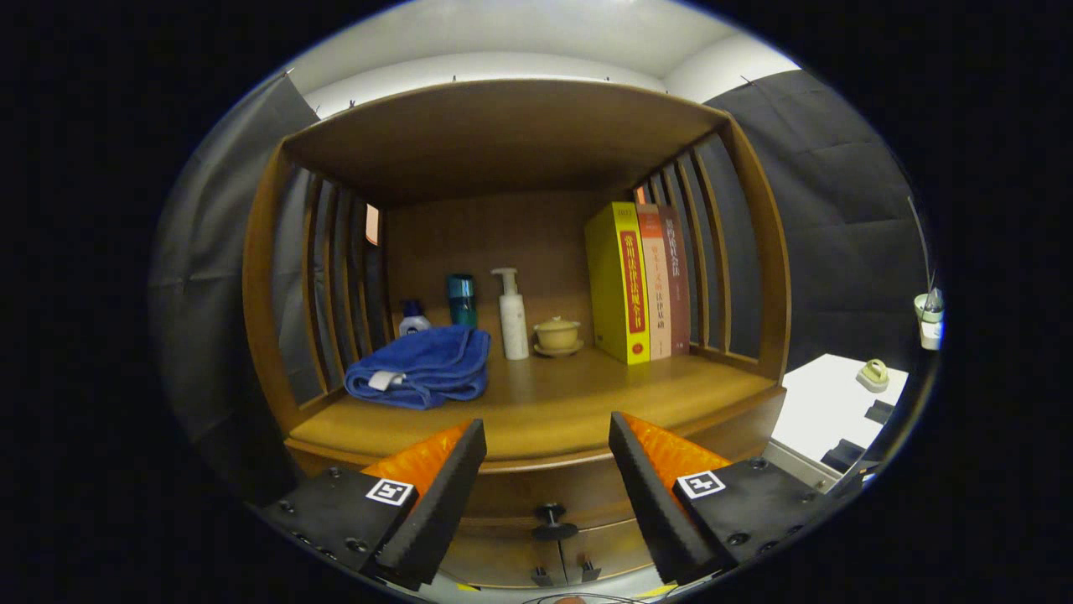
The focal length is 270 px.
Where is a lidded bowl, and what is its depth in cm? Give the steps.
Position in the image: (557, 335)
Edges: (533, 336), (578, 336)
Apparent span = 578 - 533 = 45 px
Actual span ~ 8.0 cm
Depth = focal length * actual span / apparent span = 270 * 8.0 / 45 = 48.0 cm
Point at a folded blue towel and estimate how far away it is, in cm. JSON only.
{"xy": [423, 369], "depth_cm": 29.7}
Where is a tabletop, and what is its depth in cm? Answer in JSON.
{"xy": [570, 411], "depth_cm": 26.2}
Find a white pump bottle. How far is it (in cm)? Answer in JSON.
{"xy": [512, 315], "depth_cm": 49.7}
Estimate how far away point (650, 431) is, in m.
0.118
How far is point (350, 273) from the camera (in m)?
0.364
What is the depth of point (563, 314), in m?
0.551
